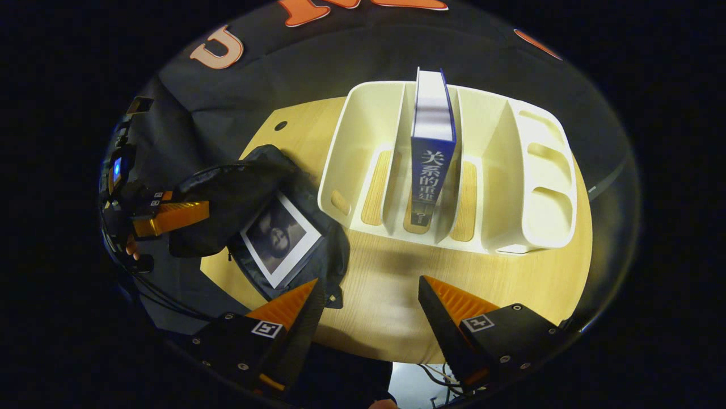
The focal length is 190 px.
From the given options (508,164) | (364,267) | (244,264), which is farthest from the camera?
(244,264)

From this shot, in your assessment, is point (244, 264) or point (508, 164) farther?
point (244, 264)

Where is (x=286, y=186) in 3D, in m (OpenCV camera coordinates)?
(-0.173, -0.060, 0.375)

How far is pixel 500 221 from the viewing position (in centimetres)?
20.5

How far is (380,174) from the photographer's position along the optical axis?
364 millimetres

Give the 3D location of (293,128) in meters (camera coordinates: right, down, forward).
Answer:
(-0.238, -0.308, 0.521)

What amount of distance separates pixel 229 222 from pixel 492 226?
0.476 m

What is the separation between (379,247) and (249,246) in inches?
11.75

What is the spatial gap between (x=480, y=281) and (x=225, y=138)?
3.753 ft

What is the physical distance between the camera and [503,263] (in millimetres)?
235

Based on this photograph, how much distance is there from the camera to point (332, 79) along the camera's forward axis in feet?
1.306

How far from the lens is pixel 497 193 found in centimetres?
23.4

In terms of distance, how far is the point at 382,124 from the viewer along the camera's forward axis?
310 mm

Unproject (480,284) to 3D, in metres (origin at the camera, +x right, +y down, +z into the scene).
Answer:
(0.195, 0.143, 0.236)

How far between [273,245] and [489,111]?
48.4cm

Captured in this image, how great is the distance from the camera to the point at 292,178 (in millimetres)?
377

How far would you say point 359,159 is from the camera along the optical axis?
0.326 m

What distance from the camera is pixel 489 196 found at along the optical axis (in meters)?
0.272

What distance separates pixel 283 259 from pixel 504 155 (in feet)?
1.437

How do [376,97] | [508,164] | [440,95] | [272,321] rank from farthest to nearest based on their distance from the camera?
1. [376,97]
2. [508,164]
3. [440,95]
4. [272,321]

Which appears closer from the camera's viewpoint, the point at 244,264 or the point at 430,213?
the point at 430,213

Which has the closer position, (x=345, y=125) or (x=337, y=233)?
(x=345, y=125)

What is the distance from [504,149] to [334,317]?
43.4 cm
